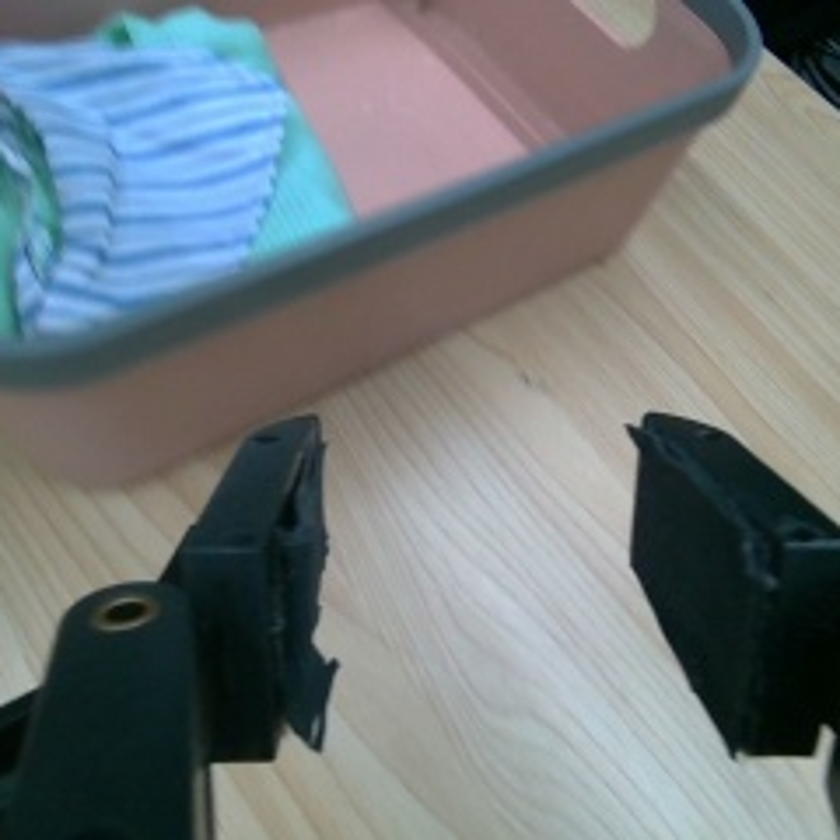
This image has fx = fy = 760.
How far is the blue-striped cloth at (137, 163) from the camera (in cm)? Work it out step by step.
Physical size ≈ 9.3 cm
Opposite edges: (9, 192), (283, 131)
Size in pixels = √((283 - 9)² + (192 - 131)²) = 281 px
Depth = focal length × physical size / size in pixels = 760 × 9.3 / 281 = 25.2 cm
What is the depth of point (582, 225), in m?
0.261
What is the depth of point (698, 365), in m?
0.289
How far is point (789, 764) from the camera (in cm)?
22.2
